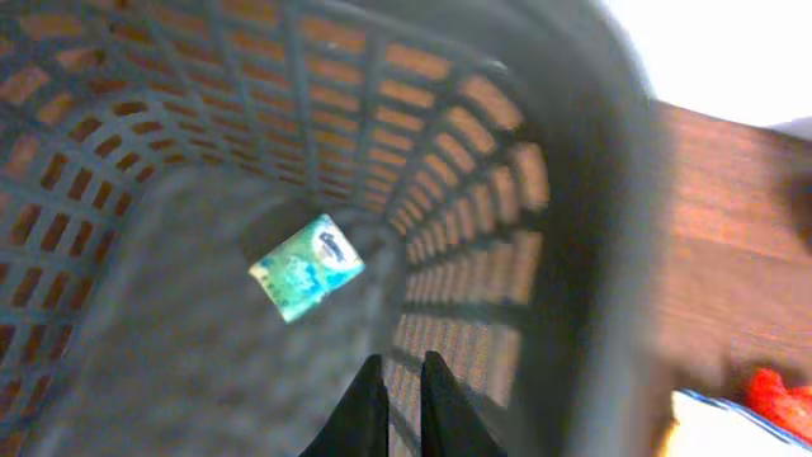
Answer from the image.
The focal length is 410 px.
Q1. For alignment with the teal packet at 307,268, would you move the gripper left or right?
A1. left

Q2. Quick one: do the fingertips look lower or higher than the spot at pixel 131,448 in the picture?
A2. higher

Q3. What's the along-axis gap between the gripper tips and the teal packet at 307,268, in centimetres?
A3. 19.6 cm

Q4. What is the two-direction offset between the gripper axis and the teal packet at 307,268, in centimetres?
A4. 7.5 cm to the left, 9.1 cm down

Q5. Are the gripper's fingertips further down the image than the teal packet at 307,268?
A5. yes

